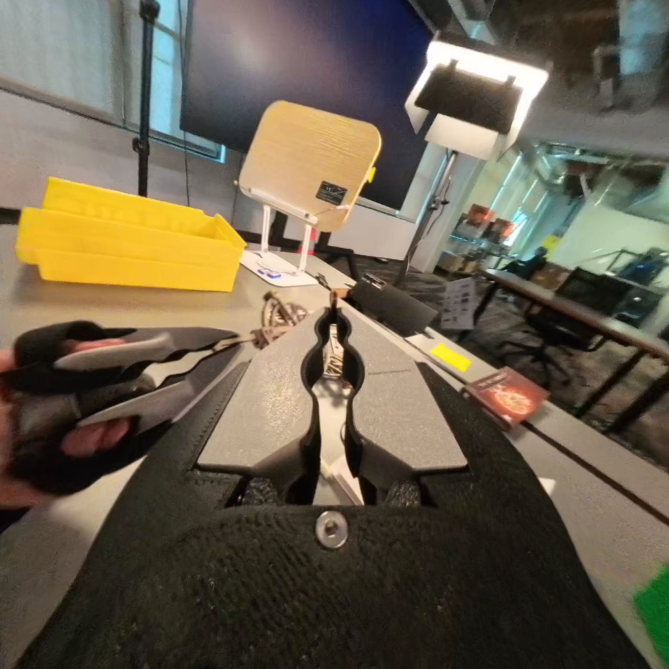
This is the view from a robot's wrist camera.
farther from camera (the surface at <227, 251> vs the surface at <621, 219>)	the surface at <621, 219>
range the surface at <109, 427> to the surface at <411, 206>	5.48 meters
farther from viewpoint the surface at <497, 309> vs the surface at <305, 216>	the surface at <497, 309>
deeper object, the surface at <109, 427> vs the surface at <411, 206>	the surface at <411, 206>
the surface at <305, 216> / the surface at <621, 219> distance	6.61 meters
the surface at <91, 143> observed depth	2.05 meters
